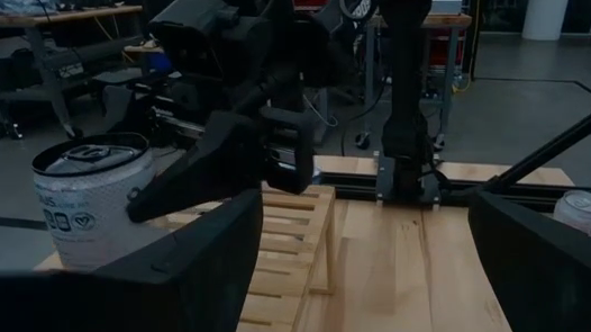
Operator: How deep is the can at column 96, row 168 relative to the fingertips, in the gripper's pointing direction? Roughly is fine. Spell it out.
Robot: seventy-two millimetres
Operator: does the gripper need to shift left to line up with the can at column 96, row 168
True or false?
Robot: true
